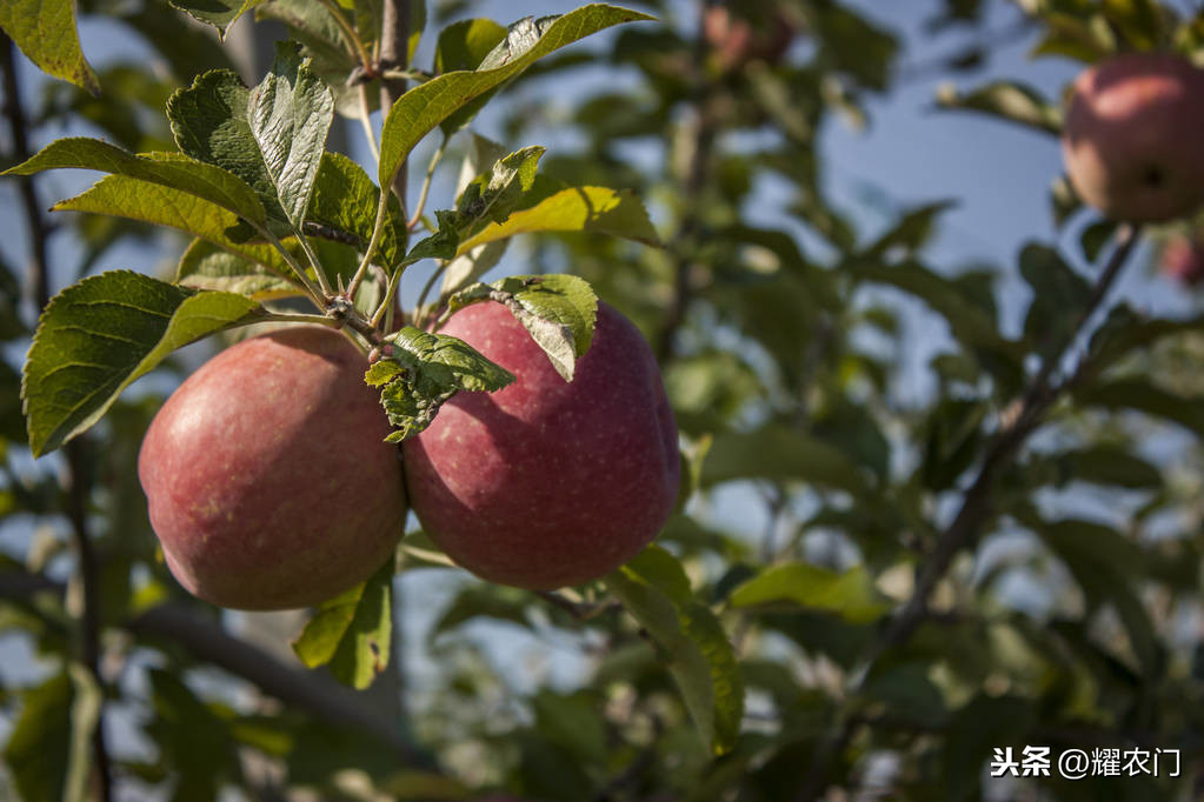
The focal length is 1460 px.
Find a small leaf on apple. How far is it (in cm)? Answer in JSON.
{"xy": [544, 313], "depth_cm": 40.2}
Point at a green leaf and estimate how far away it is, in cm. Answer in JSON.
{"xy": [111, 345], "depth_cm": 39.8}
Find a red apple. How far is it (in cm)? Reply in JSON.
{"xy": [546, 459], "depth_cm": 43.1}
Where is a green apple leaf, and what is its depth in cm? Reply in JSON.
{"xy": [171, 216], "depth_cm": 42.6}
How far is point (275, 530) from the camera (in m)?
0.42
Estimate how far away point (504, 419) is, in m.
0.43
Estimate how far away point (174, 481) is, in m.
0.43
